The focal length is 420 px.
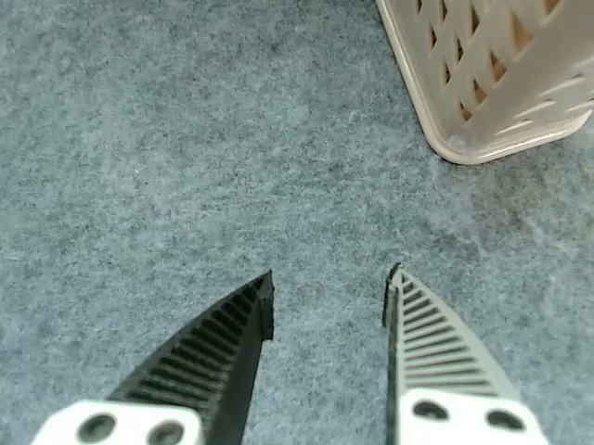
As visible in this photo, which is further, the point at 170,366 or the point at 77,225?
the point at 77,225

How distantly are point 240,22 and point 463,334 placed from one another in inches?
6.76

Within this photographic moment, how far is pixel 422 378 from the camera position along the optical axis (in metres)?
0.080

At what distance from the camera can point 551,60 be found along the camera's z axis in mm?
104

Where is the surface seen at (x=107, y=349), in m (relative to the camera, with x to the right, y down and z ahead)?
(-0.079, 0.053, 0.177)

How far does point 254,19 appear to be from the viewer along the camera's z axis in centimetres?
19.9

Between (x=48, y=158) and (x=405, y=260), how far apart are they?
0.548 ft

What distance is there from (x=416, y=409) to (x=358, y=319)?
10.1 centimetres

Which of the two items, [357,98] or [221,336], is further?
[357,98]

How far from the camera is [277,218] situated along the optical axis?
180mm

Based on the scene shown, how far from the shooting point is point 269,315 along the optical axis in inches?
4.82

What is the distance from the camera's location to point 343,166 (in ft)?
0.597

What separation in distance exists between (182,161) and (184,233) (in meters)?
0.033

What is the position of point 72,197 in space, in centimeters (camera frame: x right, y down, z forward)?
(-10.1, -1.1, 19.0)

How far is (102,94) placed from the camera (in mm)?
198

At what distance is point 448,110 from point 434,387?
0.373 ft

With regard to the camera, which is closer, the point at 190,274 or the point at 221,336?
the point at 221,336

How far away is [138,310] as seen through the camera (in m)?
0.178

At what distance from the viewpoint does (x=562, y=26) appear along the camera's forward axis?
91mm

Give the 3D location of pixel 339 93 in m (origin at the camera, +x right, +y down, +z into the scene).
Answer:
(0.019, -0.058, 0.188)

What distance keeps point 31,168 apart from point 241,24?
119 mm
